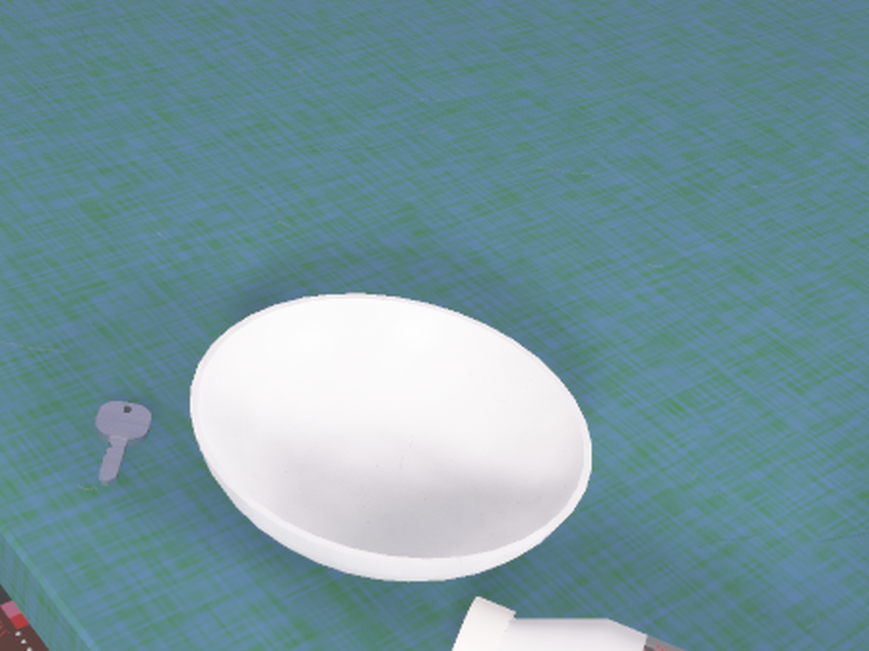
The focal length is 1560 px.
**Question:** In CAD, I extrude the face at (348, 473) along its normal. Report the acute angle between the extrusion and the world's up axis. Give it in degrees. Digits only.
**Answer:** 0

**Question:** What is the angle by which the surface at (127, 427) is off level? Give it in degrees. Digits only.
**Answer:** 1

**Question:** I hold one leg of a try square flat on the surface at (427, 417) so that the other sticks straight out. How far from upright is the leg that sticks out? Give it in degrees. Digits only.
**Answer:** 29

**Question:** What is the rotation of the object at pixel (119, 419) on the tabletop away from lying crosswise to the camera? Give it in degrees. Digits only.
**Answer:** 88

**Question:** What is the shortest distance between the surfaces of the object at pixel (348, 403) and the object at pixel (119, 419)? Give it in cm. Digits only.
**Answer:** 3.1

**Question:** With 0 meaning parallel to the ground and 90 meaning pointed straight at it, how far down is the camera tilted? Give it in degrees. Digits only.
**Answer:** 36

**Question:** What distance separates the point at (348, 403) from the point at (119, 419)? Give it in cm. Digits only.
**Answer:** 9.3

